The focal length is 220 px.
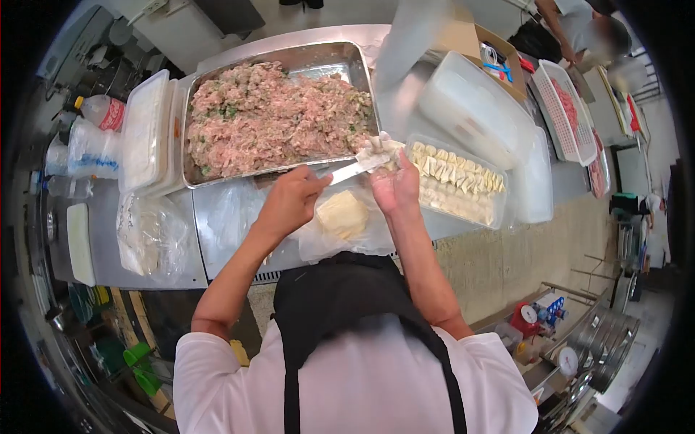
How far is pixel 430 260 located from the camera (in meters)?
0.341

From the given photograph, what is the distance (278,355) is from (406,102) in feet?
2.124

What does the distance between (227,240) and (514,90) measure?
1010 mm

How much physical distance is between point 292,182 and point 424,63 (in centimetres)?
57.6

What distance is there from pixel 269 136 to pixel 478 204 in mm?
537

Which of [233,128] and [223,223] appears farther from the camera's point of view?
[223,223]

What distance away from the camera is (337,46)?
44.5 cm

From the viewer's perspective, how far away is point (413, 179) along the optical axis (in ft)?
1.089

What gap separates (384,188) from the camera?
35.2cm

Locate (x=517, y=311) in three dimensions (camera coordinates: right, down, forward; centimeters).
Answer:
(137.1, 76.3, 127.9)

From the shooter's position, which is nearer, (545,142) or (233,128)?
(233,128)

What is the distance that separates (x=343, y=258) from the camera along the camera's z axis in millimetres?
463

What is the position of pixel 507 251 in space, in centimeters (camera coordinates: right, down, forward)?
(143.2, 31.3, 158.7)

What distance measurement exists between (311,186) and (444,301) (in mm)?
294

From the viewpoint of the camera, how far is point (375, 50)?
19.19 inches

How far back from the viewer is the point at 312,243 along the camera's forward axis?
0.471 m

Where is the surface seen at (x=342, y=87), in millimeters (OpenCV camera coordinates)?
(-12, -295, 446)

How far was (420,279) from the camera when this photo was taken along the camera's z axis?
0.350 m

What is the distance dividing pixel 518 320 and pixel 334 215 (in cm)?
181.2

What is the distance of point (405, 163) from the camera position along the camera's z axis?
0.344 meters
